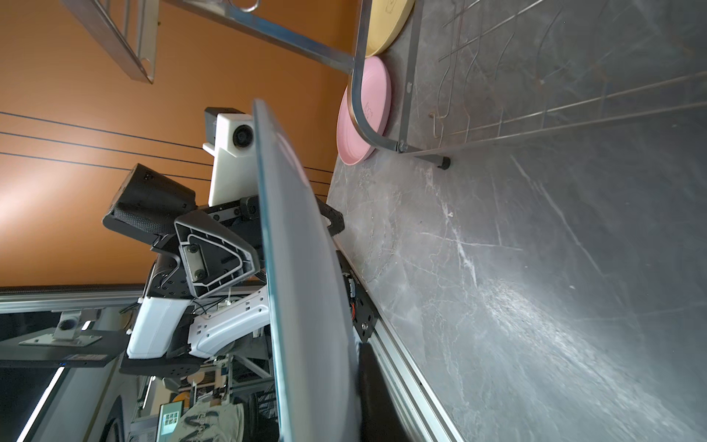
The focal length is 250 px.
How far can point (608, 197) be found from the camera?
0.622 ft

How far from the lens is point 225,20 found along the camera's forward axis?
205 mm

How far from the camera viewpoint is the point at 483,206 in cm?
27.9

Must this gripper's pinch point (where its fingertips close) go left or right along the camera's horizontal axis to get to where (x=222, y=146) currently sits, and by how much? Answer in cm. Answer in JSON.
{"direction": "left", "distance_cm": 10.5}

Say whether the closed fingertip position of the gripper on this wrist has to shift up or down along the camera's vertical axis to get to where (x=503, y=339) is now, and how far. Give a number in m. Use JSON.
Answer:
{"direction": "down", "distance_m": 0.068}

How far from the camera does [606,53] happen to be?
198 mm

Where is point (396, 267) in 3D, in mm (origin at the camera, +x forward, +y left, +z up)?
(406, -84, -82)

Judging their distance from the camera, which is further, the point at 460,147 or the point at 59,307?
the point at 59,307

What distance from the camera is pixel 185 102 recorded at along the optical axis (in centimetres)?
55.9

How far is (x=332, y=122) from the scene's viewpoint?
0.689 meters

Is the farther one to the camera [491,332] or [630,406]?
[491,332]

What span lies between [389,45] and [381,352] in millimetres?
528

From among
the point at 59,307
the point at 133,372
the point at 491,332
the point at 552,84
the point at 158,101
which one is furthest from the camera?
the point at 59,307

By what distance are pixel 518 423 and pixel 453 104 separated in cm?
33.5

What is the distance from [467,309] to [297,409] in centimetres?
28.5

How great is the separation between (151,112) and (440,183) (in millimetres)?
615

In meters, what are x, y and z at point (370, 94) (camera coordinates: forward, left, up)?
(0.509, -0.053, 0.230)

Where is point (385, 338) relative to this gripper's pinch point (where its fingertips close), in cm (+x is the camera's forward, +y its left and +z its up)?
(32.2, -7.0, -14.6)

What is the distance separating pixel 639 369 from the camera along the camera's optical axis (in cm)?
17.0

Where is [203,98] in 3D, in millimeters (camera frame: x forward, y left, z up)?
(569, 324, 247)

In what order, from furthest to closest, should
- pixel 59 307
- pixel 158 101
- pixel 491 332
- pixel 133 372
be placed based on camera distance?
pixel 59 307, pixel 158 101, pixel 133 372, pixel 491 332

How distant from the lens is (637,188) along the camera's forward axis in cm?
17.7

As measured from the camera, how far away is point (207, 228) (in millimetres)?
187

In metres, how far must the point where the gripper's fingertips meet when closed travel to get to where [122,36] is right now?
0.184

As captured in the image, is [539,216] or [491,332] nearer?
[539,216]

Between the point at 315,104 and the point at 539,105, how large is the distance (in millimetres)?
525

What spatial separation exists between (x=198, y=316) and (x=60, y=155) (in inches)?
17.10
